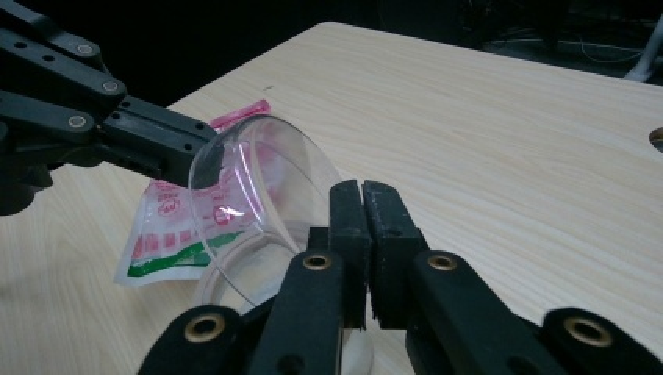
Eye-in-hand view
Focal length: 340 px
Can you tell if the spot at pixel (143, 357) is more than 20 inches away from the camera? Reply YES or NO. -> NO
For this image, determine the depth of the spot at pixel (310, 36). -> around 23.6 inches
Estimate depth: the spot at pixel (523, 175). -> around 11.7 inches
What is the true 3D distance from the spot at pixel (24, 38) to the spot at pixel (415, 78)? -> around 15.6 inches
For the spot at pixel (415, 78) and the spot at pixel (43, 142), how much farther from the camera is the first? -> around 12.9 inches
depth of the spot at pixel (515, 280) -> around 9.2 inches
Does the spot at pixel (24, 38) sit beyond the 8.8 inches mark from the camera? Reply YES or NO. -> NO
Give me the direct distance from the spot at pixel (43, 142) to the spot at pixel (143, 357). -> around 7.7 inches
